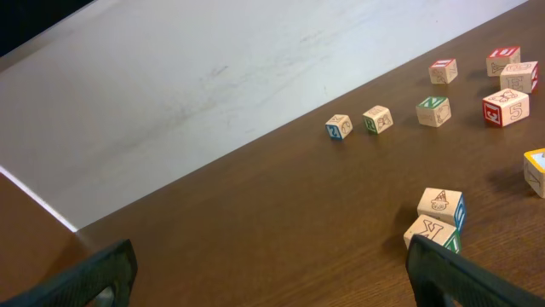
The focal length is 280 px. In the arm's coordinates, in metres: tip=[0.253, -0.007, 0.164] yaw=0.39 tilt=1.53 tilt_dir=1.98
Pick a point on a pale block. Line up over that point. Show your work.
Pale block: at (506, 106)
Going straight down, the gripper lands: below the image
Error right in the image ≈ 0.229 m
Error up in the image ≈ 0.236 m
Image right, in the arm's axes = (cos(yaw), sin(yaw)) = (cos(0.39), sin(0.39)) = (0.925, 0.380)
Image up, in the arm's axes = (-sin(yaw), cos(yaw)) = (-0.380, 0.925)
Move = error right × image right + error up × image up = 0.229 × (0.925, 0.380) + 0.236 × (-0.380, 0.925) = (0.122, 0.305) m
Goal = tip + move = (0.253, -0.007) + (0.122, 0.305) = (0.375, 0.298) m
Length of the move = √(0.122² + 0.305²) = 0.328 m
Already lined up (within 0.02 m)? 0.328 ≥ 0.02, so no
